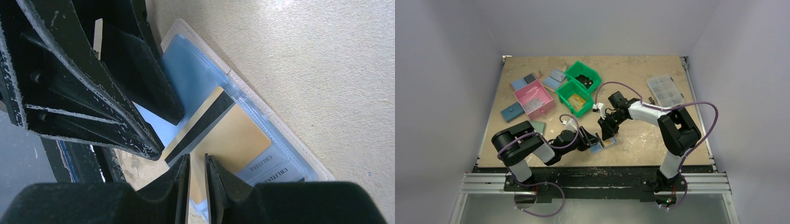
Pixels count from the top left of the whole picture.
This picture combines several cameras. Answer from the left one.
Query: How far does the hand need to go straight ahead to be even with the gold credit card at (232,135)?
Result: 1.0 cm.
Query: Checking alignment with the gold credit card at (232,135): does the arm go left or right?
[A] right
[B] left
Result: A
